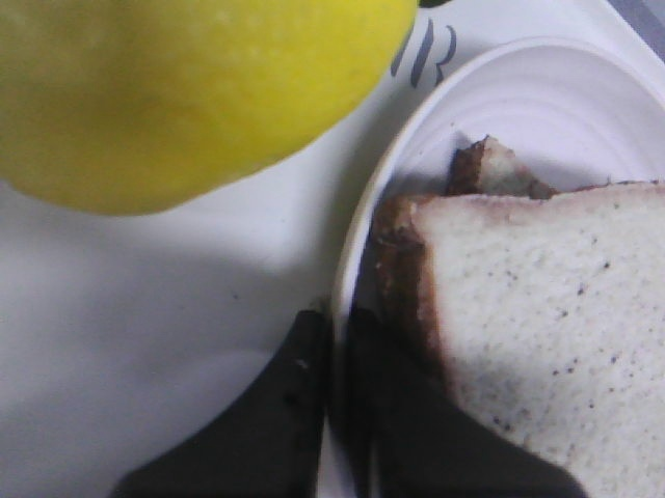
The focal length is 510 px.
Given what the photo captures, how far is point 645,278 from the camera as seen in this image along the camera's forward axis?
0.475ft

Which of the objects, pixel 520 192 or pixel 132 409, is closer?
pixel 132 409

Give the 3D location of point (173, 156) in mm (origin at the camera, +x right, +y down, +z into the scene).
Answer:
(-21, -9, 68)

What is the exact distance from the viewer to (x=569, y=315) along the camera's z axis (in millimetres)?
130

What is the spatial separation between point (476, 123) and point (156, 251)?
0.363 feet

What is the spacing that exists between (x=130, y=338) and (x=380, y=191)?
2.59 inches

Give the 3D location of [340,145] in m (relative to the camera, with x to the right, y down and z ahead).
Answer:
(0.002, -0.024, 0.150)

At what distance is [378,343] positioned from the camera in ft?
0.333

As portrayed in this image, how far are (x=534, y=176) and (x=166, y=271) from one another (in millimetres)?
113

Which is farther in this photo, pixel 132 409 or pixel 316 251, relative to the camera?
pixel 316 251

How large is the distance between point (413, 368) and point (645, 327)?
88mm

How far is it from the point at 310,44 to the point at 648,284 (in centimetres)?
13.0

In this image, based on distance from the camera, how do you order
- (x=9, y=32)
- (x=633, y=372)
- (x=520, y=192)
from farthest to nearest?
(x=520, y=192) → (x=633, y=372) → (x=9, y=32)

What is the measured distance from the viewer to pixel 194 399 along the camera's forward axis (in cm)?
11.6

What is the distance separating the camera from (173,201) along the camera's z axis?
79 mm

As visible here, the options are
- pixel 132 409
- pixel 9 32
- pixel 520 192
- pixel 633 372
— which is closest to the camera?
pixel 9 32

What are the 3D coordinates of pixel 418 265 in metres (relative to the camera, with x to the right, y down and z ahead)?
(0.020, 0.009, 0.118)

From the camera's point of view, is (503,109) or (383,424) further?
(503,109)

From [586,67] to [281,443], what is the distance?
0.493 feet

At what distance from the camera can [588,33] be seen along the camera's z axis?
10.10 inches

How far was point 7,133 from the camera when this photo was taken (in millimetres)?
65

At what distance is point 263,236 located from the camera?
0.131m

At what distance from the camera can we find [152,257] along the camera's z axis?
0.112 meters
